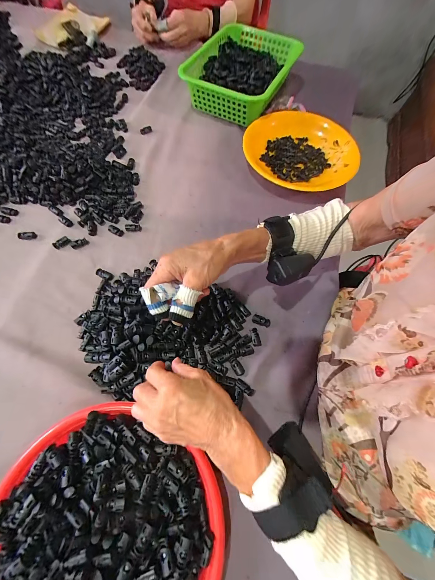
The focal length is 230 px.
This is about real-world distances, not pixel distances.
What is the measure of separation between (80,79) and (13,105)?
171 millimetres

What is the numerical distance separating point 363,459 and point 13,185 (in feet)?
2.347

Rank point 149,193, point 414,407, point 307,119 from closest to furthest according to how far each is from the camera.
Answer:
point 414,407 → point 149,193 → point 307,119

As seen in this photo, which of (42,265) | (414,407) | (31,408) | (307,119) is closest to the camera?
(414,407)

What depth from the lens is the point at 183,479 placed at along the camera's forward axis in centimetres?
26.0

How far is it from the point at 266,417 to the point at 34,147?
698mm

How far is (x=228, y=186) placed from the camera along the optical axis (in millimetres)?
473

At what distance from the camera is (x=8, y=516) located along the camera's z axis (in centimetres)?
24.6

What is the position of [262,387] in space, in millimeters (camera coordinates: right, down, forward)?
(66, 142, 332)

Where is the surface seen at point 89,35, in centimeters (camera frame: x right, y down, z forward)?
(-37.6, -74.9, 67.2)

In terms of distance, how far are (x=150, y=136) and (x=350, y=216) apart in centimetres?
49.0

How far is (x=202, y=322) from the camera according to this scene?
35.8 centimetres

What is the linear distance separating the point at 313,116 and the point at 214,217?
1.162ft

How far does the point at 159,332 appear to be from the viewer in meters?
0.336

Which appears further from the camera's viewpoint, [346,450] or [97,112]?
[97,112]

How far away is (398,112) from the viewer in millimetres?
1299

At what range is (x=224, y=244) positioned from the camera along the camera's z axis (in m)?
0.274

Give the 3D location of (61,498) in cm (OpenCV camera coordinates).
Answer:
(-17.5, 23.3, 25.5)

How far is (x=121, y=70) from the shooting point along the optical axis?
0.630 meters

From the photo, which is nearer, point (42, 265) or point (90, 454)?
point (90, 454)

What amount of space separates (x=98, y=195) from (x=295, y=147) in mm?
452

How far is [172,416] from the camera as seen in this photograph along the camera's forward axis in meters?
0.224

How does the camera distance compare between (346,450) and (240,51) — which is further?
(240,51)
